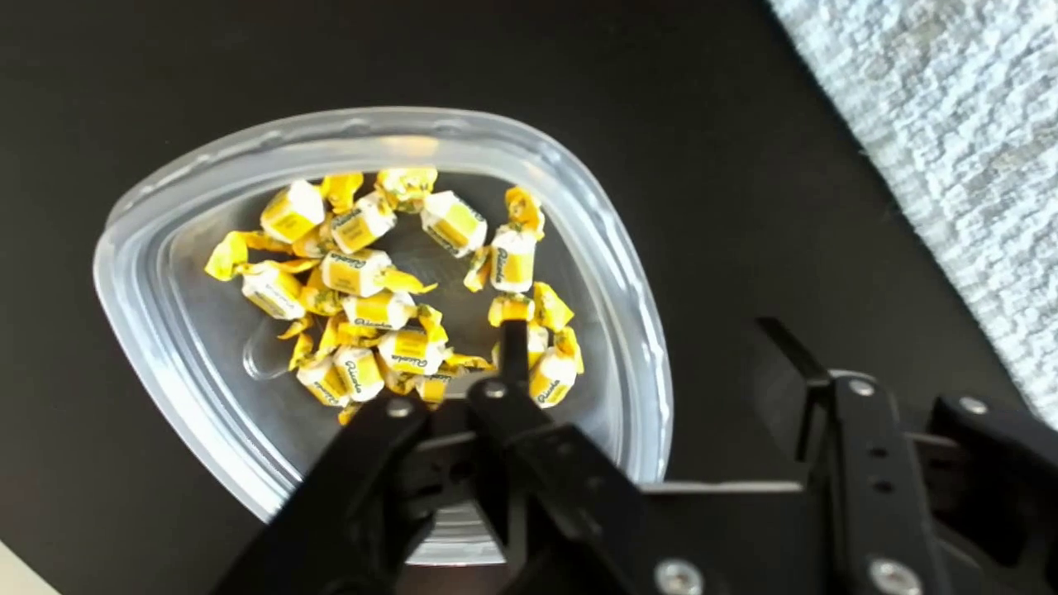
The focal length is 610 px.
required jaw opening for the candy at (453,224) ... 1.6 centimetres
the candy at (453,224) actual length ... 2.5 centimetres
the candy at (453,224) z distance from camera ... 20.8 centimetres
